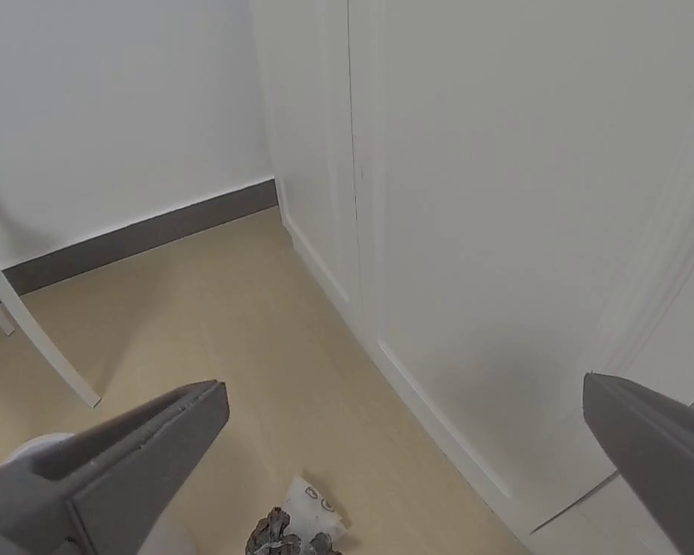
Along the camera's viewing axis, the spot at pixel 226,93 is 0.866 meters out.
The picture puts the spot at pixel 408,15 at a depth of 0.252 meters.
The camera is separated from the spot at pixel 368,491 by 0.596 meters.
